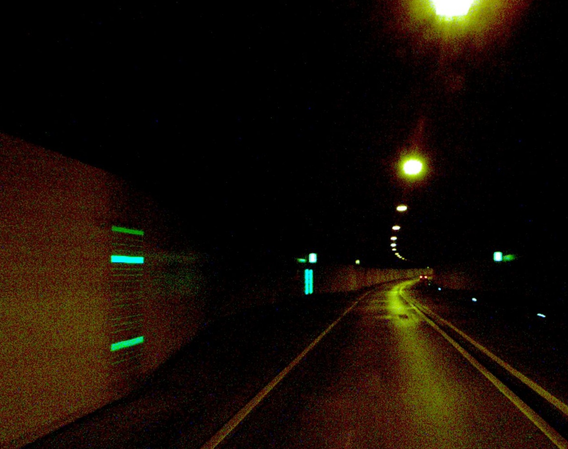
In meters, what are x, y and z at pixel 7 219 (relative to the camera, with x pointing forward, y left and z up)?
(4.26, 2.13, -0.01)

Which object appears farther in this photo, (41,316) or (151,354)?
(151,354)

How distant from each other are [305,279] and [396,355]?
22.4m

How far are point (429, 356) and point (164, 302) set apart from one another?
4970mm

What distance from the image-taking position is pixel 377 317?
54.6ft

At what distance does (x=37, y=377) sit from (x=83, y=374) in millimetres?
594

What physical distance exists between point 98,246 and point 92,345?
1056 mm

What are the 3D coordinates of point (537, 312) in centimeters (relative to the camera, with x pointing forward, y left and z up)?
(1551, -1022, -341)

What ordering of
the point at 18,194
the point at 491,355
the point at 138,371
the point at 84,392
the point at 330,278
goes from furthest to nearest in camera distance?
the point at 330,278
the point at 491,355
the point at 138,371
the point at 84,392
the point at 18,194

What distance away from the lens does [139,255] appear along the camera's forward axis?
6575 mm

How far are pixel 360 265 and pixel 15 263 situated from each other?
154ft

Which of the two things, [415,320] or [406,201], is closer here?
[415,320]

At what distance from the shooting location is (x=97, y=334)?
5.20m

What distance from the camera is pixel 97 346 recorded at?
17.0 ft

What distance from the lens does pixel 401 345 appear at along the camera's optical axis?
9674mm

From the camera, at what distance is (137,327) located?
6.28 meters

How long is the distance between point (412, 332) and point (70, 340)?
361 inches

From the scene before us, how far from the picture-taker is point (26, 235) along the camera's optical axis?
4.43 meters

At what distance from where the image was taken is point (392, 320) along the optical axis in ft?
50.6

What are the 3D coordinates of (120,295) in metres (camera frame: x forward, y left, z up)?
(5.59, 1.76, -0.86)

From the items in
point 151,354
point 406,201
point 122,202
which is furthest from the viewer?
point 406,201

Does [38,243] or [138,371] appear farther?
[138,371]

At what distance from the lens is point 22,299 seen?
4.31 m
